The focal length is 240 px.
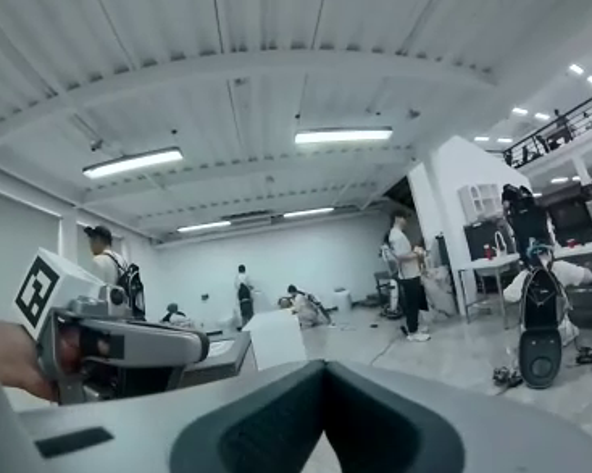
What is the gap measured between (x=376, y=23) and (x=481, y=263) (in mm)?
2990

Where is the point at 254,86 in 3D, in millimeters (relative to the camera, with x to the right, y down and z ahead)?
(-434, -1454, 2157)

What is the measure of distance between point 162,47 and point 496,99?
138.41 inches

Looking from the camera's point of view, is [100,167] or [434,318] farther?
[434,318]

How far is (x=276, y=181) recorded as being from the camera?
14.034 feet

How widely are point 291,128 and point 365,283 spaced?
3526 mm

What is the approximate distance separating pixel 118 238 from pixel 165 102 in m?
3.55

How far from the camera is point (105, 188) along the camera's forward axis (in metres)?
3.37

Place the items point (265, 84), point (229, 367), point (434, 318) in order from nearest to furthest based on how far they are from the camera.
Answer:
point (229, 367) < point (265, 84) < point (434, 318)

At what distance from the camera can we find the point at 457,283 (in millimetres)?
3261

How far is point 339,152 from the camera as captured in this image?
3773mm

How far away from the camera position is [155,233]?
4806 mm

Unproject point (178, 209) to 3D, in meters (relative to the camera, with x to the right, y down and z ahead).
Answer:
(-2.311, -0.528, 4.588)

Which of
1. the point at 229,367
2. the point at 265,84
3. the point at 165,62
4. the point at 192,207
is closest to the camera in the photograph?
the point at 229,367

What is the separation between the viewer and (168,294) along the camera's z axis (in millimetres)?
4657

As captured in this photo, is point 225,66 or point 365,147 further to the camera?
point 365,147

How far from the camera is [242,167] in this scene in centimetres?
363.0

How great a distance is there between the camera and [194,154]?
3145mm

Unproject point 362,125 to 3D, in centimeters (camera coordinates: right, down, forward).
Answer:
(89.1, -154.6, 310.3)

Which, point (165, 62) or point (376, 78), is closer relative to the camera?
point (165, 62)

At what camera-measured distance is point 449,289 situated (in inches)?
136.24

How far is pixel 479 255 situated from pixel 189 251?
5.22 meters

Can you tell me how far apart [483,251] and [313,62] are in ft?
11.23
